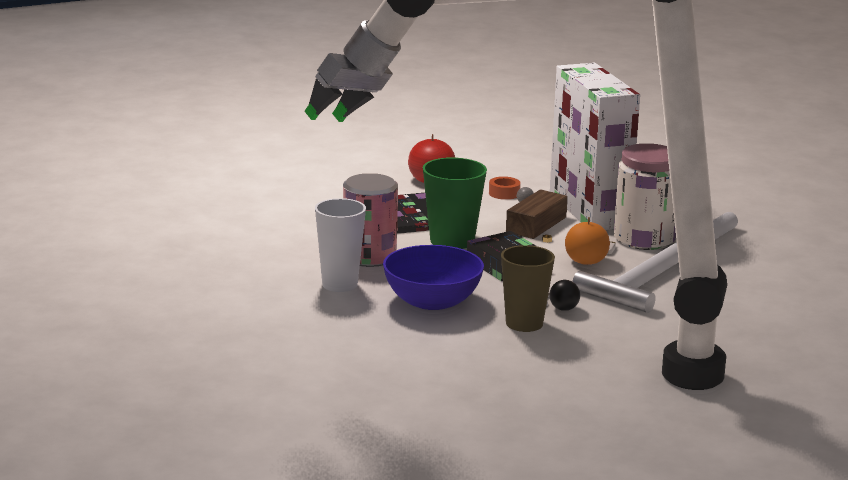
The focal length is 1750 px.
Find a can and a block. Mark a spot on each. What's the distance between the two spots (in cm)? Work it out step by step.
Can: pixel (376, 214), depth: about 232.4 cm
Block: pixel (536, 213), depth: about 245.4 cm
Difference across the image: about 22.1 cm
Depth difference = 245.4 - 232.4 = 13.0 cm
Total distance = sqrt(difference across the image^2 + depth difference^2) = sqrt(22.1^2 + 13.0^2) = 25.6 cm
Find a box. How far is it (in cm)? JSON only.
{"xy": [591, 139], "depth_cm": 245.5}
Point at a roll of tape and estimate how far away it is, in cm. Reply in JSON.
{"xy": [504, 187], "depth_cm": 259.1}
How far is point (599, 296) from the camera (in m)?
2.272
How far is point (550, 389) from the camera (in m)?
2.041
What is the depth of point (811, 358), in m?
2.133
